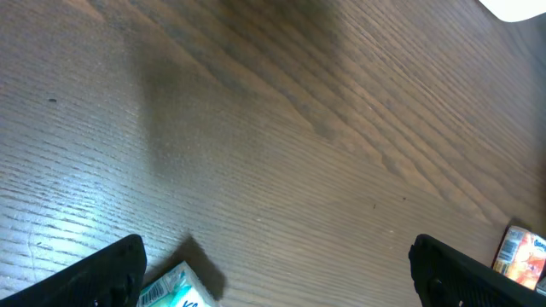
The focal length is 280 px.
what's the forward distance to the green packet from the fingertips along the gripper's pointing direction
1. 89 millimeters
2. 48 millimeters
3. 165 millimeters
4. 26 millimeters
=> 2
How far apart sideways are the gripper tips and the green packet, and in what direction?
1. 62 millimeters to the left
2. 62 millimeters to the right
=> 1
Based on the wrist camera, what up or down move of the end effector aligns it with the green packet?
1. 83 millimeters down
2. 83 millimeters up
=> 1
